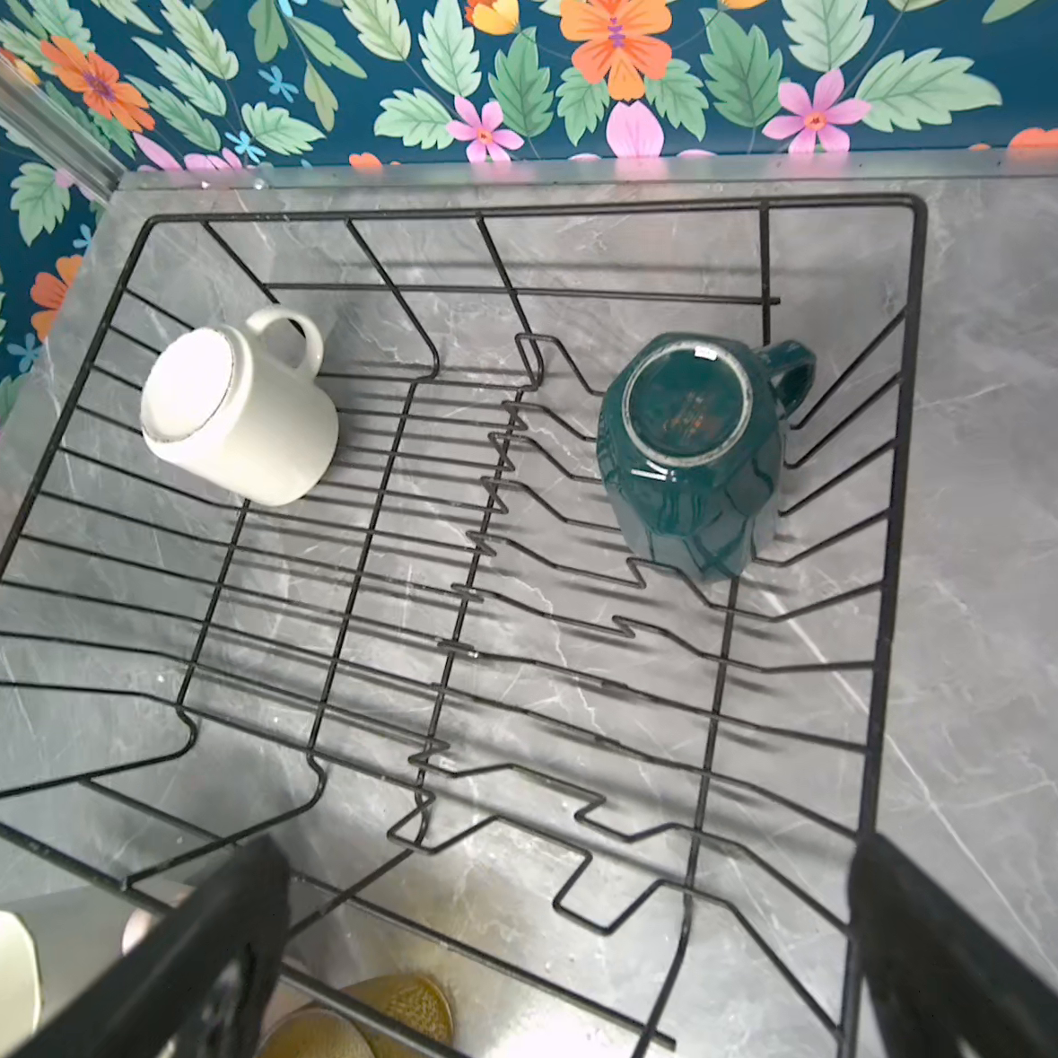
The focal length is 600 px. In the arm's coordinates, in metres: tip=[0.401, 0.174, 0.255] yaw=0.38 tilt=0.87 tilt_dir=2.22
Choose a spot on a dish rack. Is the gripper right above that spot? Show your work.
Dish rack: at (548, 749)
Going straight down, the gripper lands at: (691, 801)
Gap right in the image ≈ -0.075 m
Gap up in the image ≈ 0.022 m
Image right, in the arm's axes = (cos(yaw), sin(yaw)) = (cos(0.38), sin(0.38)) = (0.929, 0.371)
Image up, in the arm's axes = (-sin(yaw), cos(yaw)) = (-0.371, 0.929)
Move = gap right × image right + gap up × image up = -0.075 × (0.929, 0.371) + 0.022 × (-0.371, 0.929) = (-0.078, -0.007) m
Goal = tip + move = (0.401, 0.174) + (-0.078, -0.007) = (0.323, 0.167) m
Length of the move = √((-0.078)² + (-0.007)²) = 0.078 m
Lined up (within 0.02 m)? 0.078 ≥ 0.02, so no
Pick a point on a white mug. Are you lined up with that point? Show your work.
White mug: at (237, 416)
Going straight down, the gripper lands at: (691, 801)
Gap right in the image ≈ -0.224 m
Gap up in the image ≈ 0.182 m
Image right, in the arm's axes = (cos(yaw), sin(yaw)) = (cos(0.38), sin(0.38)) = (0.929, 0.371)
Image up, in the arm's axes = (-sin(yaw), cos(yaw)) = (-0.371, 0.929)
Move = gap right × image right + gap up × image up = -0.224 × (0.929, 0.371) + 0.182 × (-0.371, 0.929) = (-0.276, 0.086) m
Goal = tip + move = (0.401, 0.174) + (-0.276, 0.086) = (0.125, 0.260) m
Length of the move = √((-0.276)² + 0.086²) = 0.289 m
Lined up (within 0.02 m)? 0.289 ≥ 0.02, so no
